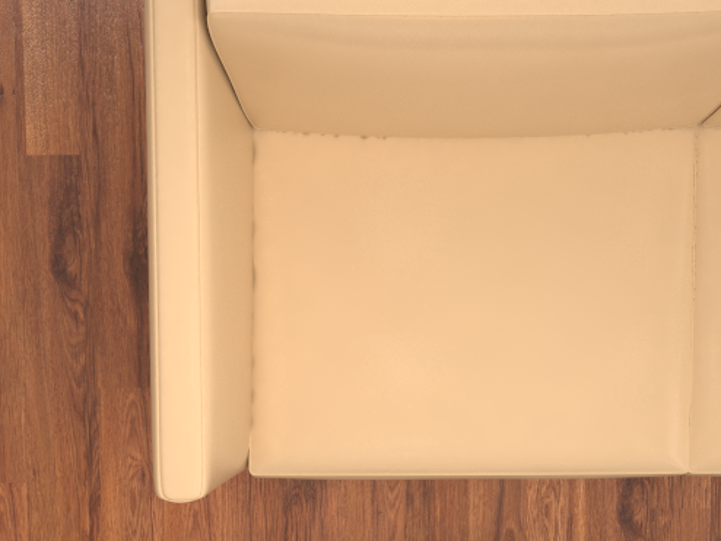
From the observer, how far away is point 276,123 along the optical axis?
2.18 metres

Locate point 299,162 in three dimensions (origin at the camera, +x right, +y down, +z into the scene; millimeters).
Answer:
(-103, -179, 2241)

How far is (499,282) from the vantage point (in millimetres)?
2222

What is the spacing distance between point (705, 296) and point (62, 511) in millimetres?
1312

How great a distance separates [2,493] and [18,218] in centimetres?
56

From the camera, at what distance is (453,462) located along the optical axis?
2200 mm

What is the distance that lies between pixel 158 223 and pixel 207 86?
0.21 m

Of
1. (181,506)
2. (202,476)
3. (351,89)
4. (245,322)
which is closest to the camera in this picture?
(202,476)

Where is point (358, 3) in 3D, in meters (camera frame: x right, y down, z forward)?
(0.00, -0.35, 1.82)

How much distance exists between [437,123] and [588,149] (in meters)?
0.30

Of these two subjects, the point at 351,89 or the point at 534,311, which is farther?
the point at 534,311

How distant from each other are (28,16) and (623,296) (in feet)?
4.22

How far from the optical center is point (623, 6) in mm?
1836

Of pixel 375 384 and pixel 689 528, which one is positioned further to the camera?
pixel 689 528

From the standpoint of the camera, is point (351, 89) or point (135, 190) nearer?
point (351, 89)

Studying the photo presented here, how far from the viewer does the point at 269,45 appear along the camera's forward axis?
1873mm

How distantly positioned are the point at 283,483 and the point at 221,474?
69cm

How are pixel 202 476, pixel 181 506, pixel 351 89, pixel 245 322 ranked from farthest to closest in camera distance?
1. pixel 181 506
2. pixel 245 322
3. pixel 351 89
4. pixel 202 476

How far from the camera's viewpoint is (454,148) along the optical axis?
2.25 meters

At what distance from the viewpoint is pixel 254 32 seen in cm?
184

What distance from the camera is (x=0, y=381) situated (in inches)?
102

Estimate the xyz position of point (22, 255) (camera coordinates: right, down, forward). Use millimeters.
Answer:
(-678, -31, 2599)

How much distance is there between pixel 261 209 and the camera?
7.33 feet
